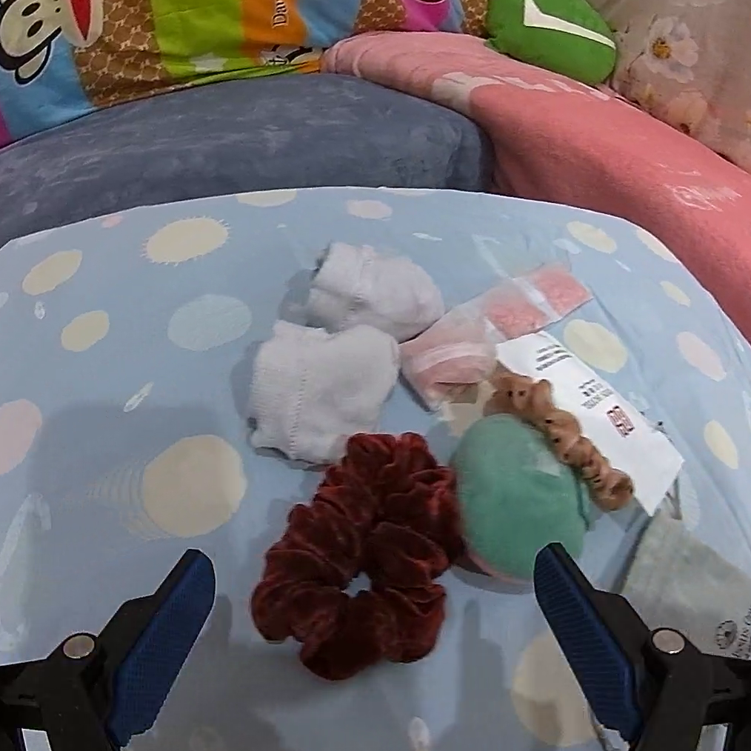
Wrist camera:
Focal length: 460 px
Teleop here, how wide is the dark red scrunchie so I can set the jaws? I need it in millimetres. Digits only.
52
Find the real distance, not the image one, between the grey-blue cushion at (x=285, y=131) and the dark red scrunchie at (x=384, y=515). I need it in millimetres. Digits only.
502
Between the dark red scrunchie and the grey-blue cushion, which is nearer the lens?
dark red scrunchie
